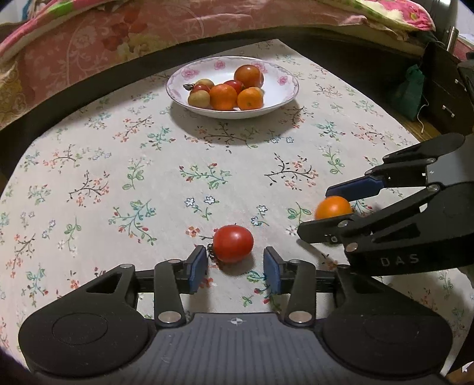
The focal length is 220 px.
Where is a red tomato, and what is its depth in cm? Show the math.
Position in the image: (233, 243)
Edges: (212, 244), (253, 244)
Apparent size = 253 - 212 = 41 px
Real size ~ 2.9 cm
Distance = focal length * real size / apparent size = 220 * 2.9 / 41 = 15.6 cm
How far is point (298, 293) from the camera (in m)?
0.074
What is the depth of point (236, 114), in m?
0.227
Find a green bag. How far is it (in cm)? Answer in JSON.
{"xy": [410, 92], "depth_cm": 77.0}
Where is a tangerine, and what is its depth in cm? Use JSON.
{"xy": [333, 207], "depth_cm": 16.2}
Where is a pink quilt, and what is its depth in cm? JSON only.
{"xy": [118, 33], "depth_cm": 24.2}
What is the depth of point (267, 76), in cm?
31.2
